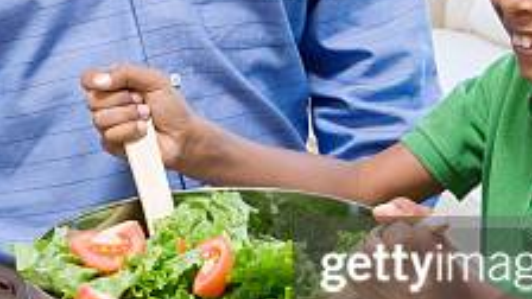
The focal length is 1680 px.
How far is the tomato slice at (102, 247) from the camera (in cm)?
130.5
